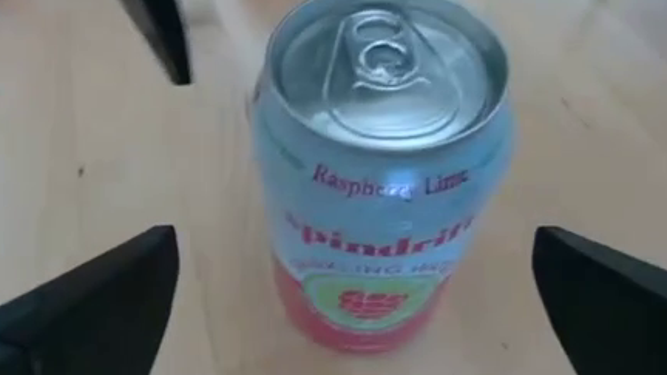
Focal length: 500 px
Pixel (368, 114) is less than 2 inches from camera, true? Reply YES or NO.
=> NO
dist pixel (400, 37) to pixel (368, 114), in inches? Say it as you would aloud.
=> one inch
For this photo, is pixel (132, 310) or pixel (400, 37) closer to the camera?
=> pixel (132, 310)
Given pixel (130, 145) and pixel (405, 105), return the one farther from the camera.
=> pixel (130, 145)
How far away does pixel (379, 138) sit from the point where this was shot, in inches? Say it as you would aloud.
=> four inches
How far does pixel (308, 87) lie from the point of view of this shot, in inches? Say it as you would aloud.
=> four inches
